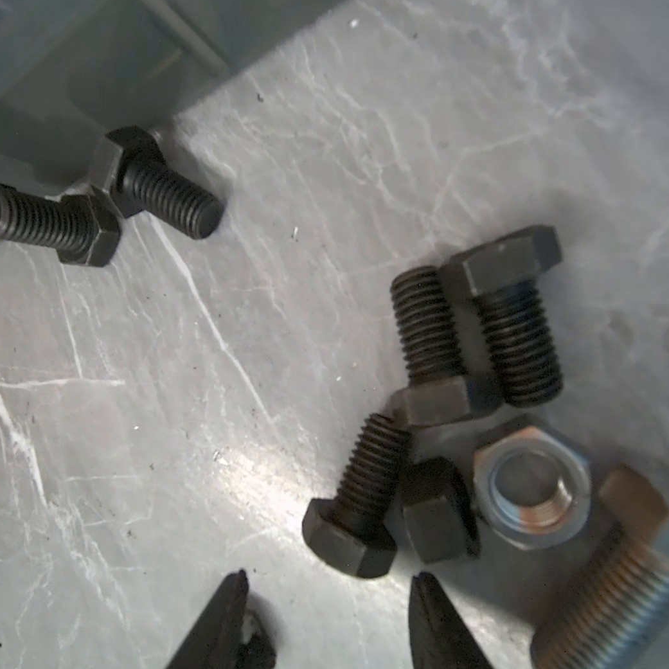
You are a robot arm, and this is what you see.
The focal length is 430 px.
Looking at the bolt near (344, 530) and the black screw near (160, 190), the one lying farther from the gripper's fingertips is the black screw.
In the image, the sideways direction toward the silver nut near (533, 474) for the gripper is right.
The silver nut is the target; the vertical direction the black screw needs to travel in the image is down.
